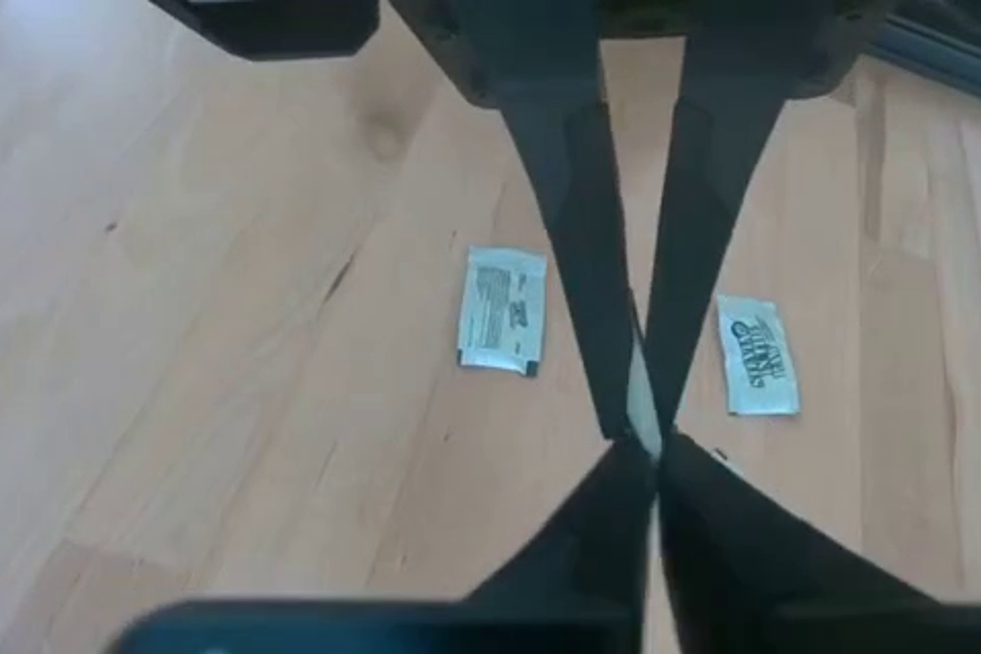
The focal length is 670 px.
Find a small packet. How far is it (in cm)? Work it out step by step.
Location: (500, 327)
Endpoints: (462, 308), (544, 314)
Apparent size = sqrt((544 - 462)^2 + (314 - 308)^2) = 82 px
Actual size ≈ 3.5 cm
Depth = focal length * actual size / apparent size = 670 * 3.5 / 82 = 28.6 cm
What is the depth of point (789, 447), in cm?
29.2
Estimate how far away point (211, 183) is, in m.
0.283
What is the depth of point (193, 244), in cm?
26.8
